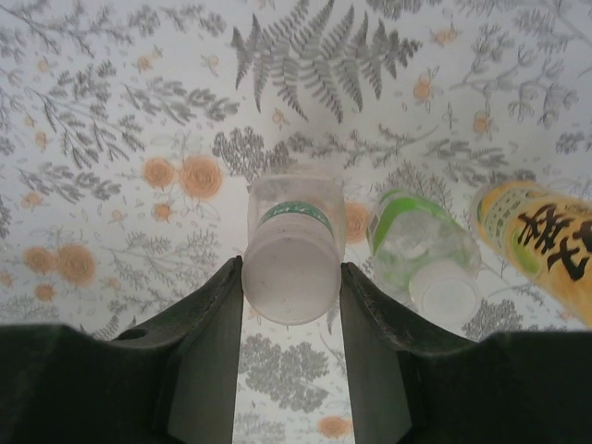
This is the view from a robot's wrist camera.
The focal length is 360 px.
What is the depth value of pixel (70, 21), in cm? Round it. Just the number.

32

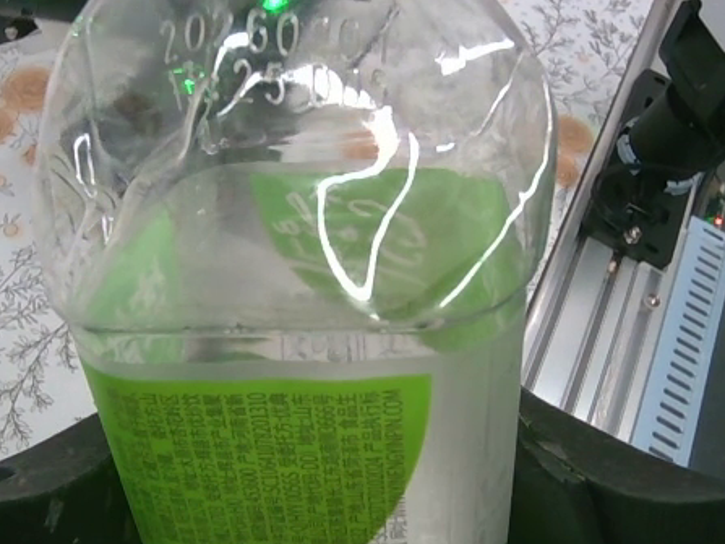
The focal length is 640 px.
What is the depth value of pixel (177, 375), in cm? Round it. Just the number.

6

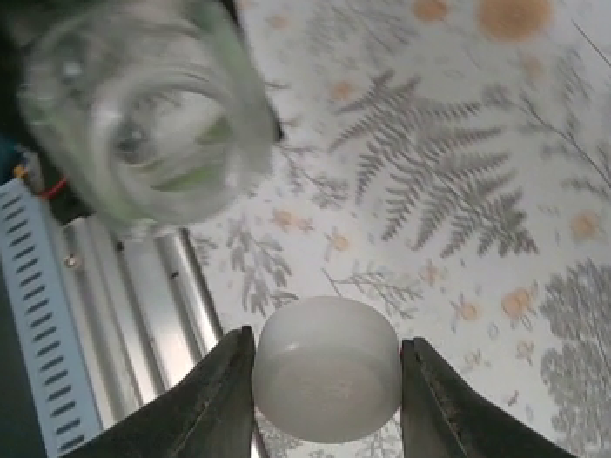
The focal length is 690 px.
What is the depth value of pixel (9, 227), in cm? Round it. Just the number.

50

